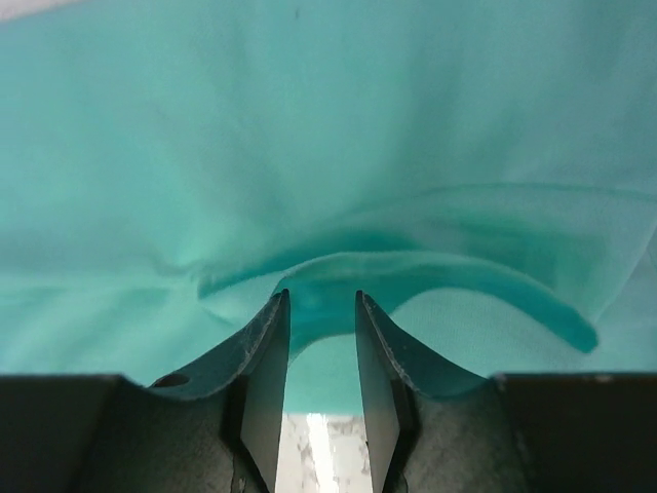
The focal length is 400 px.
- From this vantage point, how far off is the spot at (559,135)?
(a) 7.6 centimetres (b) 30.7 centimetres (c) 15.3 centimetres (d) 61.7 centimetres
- (c)
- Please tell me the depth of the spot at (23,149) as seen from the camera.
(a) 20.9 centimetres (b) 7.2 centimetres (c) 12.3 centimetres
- (a)
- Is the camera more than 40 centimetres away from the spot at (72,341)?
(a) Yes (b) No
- (b)
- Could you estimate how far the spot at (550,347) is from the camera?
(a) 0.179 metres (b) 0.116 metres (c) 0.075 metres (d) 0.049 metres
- (a)
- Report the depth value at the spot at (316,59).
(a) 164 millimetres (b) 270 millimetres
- (a)
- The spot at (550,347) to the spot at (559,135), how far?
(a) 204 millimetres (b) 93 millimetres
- (b)
